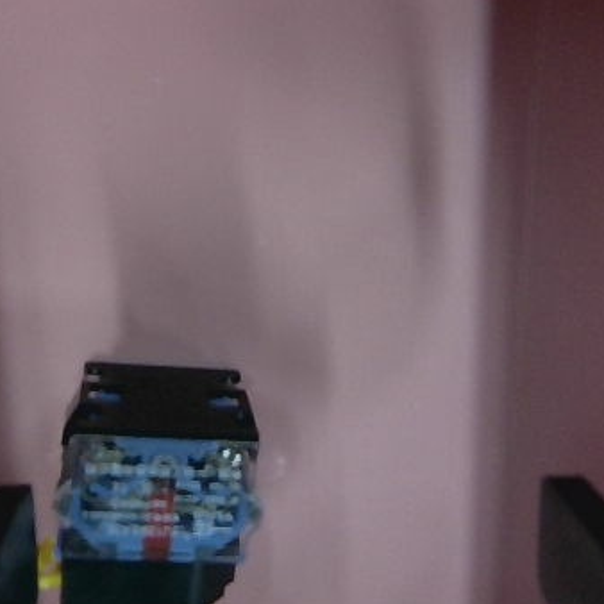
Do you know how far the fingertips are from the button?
0.028 meters
